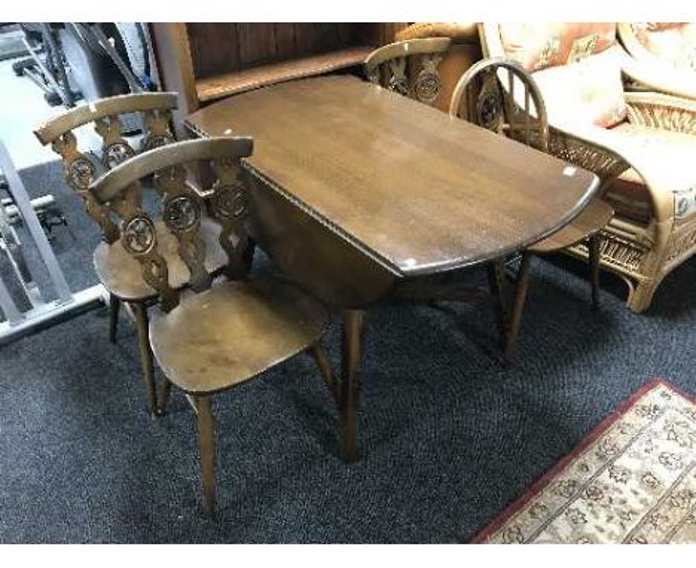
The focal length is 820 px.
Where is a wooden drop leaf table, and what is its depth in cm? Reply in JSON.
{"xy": [382, 195], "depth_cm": 187.4}
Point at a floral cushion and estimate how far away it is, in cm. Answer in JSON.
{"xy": [571, 69], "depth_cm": 275.9}
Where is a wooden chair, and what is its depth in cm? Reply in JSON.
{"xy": [207, 308], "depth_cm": 199.6}
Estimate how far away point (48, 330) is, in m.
2.579
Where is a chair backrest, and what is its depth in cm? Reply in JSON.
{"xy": [180, 208], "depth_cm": 188.6}
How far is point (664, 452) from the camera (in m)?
2.130
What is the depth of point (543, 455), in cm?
212.6
